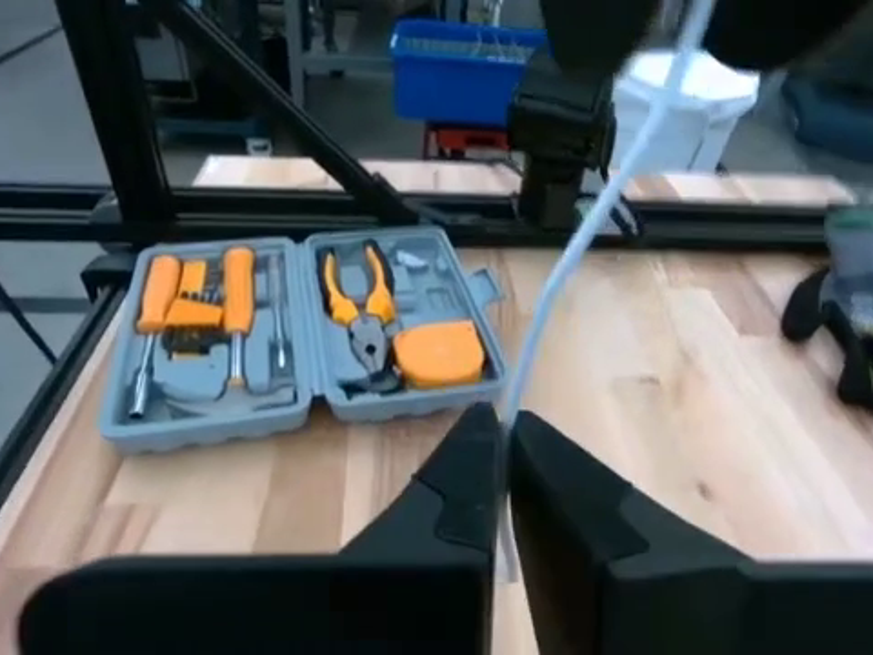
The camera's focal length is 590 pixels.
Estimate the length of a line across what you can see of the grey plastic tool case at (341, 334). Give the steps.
Actual span ≈ 24.8 cm
Opposite edges: (113, 352), (488, 323)
Apparent span = √((488 - 113)² + (352 - 323)²) = 376 px
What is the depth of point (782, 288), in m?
0.527
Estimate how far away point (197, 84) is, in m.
2.204
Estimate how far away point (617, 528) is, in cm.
6.4
